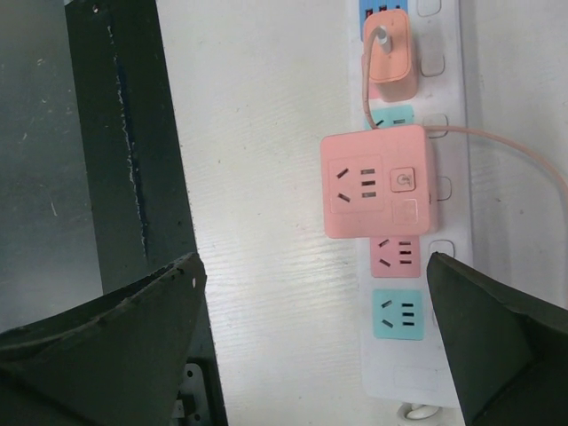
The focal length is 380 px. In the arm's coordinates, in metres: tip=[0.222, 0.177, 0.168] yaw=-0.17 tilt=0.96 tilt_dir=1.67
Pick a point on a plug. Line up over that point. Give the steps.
Plug: at (393, 74)
Where the gripper would land: (382, 247)
Gap right in the picture ≈ 0.016 m
Gap up in the picture ≈ 0.100 m
Picture right, in the arm's axes = (cos(yaw), sin(yaw)) = (cos(-0.17), sin(-0.17)) = (0.986, -0.169)
Picture up, in the arm's axes = (-sin(yaw), cos(yaw)) = (0.169, 0.986)
Move = gap right · picture right + gap up · picture up = 0.016 · (0.986, -0.169) + 0.100 · (0.169, 0.986) = (0.033, 0.096) m
Target = tip + move = (0.222, 0.177) + (0.033, 0.096) = (0.255, 0.273) m
Distance to move = √(0.033² + 0.096²) = 0.102 m
Lined up already (within 0.02 m)? 0.102 ≥ 0.02, so no
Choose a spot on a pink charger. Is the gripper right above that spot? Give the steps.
Pink charger: at (378, 161)
Where the gripper would land: (382, 247)
Gap right in the picture ≈ 0.011 m
Gap up in the picture ≈ 0.048 m
Picture right, in the arm's axes = (cos(yaw), sin(yaw)) = (cos(-0.17), sin(-0.17)) = (0.986, -0.169)
Picture up, in the arm's axes = (-sin(yaw), cos(yaw)) = (0.169, 0.986)
Move = gap right · picture right + gap up · picture up = 0.011 · (0.986, -0.169) + 0.048 · (0.169, 0.986) = (0.019, 0.045) m
Target = tip + move = (0.222, 0.177) + (0.019, 0.045) = (0.241, 0.222) m
Distance to move = √(0.019² + 0.045²) = 0.049 m
Lined up (within 0.02 m)? 0.049 ≥ 0.02, so no
